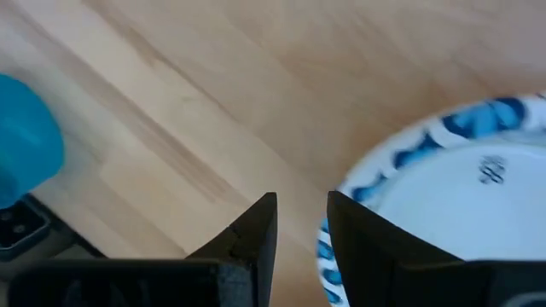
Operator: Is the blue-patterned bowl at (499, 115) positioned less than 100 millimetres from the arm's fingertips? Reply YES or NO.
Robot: YES
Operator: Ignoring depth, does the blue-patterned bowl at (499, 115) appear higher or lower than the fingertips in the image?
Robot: higher
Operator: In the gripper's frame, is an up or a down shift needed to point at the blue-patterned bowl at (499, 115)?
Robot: up
